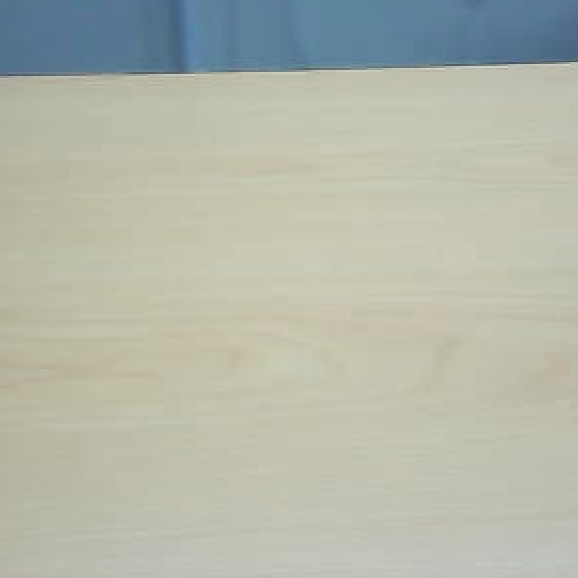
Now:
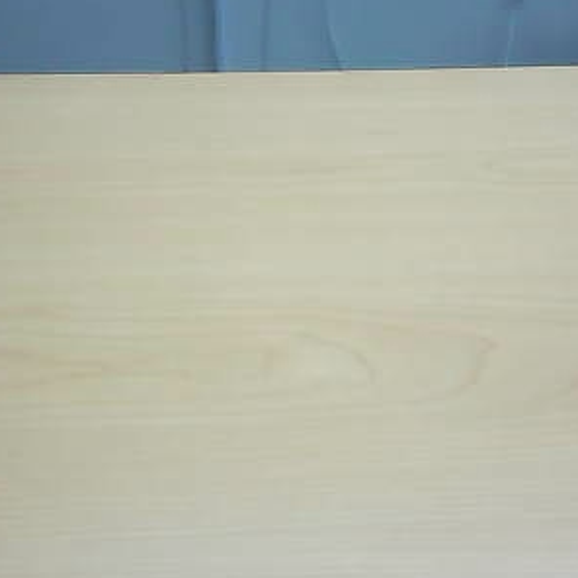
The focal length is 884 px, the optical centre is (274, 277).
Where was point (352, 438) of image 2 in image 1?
[322, 436]
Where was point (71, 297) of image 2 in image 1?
[39, 301]
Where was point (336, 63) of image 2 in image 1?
[302, 62]
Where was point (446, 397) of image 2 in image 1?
[413, 394]
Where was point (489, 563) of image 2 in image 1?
[457, 556]
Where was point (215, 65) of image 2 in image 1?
[181, 65]
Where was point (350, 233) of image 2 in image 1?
[317, 233]
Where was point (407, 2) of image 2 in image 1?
[371, 2]
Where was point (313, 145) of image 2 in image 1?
[279, 146]
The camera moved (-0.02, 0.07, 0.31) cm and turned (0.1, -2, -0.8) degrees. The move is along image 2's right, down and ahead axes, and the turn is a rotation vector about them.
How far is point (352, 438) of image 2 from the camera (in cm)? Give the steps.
In image 1: (322, 436)
Lens distortion: small
With the camera's turn undone = (322, 436) rotated by (-0.1, 2, 0.8) degrees = (351, 439)
Parallax in x = 351 - 352 = -1 px, too small to triangulate
Estimated depth ≈ 33.7 cm
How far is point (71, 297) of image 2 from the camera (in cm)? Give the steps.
In image 1: (39, 301)
Lens distortion: small
With the camera's turn undone = (39, 301) rotated by (-0.1, 2, 0.8) degrees = (71, 299)
Parallax in y = 299 - 297 = 2 px, too small to triangulate
Estimated depth ≈ 42.4 cm
